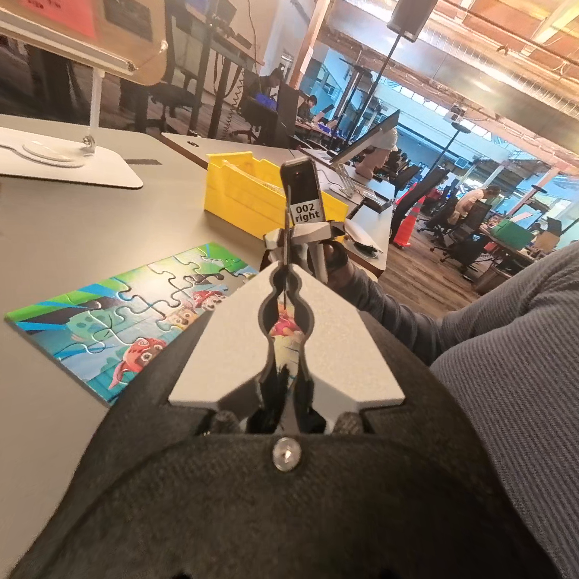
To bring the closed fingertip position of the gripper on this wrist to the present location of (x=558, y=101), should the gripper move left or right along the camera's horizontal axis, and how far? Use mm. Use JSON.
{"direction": "right", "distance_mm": 4360}

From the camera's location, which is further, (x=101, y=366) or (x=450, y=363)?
(x=450, y=363)

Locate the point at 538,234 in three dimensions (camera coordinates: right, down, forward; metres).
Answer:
(3.525, -0.784, 3.440)

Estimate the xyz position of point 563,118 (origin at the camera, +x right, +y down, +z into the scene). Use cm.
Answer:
(469.4, -292.4, 415.8)

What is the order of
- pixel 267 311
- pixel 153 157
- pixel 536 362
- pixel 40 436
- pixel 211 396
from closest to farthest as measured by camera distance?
pixel 211 396
pixel 267 311
pixel 40 436
pixel 536 362
pixel 153 157

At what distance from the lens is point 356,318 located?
92 millimetres

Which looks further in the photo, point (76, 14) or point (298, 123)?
point (298, 123)

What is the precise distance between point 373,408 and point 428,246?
17.088 ft

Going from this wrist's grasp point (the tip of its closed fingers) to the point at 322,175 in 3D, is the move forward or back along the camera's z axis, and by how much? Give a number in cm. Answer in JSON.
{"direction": "forward", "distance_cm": 119.3}

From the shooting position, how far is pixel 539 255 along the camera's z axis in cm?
338.6

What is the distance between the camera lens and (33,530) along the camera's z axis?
131 millimetres

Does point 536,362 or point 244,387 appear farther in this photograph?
point 536,362

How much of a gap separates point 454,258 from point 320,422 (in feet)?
17.78

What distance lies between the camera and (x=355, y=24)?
184.45 inches

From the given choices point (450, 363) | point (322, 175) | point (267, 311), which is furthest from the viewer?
point (322, 175)

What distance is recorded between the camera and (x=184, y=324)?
10.54 inches

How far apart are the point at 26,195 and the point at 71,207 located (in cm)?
4.5

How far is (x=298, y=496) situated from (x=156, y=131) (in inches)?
122.85

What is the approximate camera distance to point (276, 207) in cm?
44.5

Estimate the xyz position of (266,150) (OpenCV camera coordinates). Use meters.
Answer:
(-0.116, -0.692, 1.208)

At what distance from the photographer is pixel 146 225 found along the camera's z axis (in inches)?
14.68

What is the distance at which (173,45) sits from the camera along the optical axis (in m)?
2.13

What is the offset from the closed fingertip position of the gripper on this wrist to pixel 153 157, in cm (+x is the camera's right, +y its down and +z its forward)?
(-32.3, -29.9, 42.6)

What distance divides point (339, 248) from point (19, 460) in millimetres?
295

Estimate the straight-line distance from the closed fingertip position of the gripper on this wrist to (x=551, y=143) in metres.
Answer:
7.25

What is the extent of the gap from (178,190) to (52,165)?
18.9 cm

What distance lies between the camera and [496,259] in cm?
391.0
